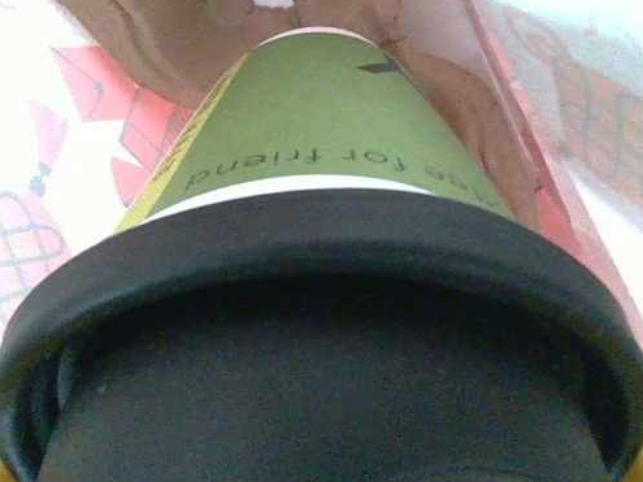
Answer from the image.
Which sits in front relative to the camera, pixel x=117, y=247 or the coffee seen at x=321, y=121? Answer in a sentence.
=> In the comparison between pixel x=117, y=247 and the coffee seen at x=321, y=121, the closer to the camera is pixel x=117, y=247.
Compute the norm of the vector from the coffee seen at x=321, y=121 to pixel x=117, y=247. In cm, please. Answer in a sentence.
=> The segment joining the coffee seen at x=321, y=121 and pixel x=117, y=247 has a length of 4.0 centimetres.
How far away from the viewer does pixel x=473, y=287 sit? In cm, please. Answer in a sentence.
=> The estimated depth of pixel x=473, y=287 from the camera is 5.6 centimetres.
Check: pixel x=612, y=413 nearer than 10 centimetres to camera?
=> yes
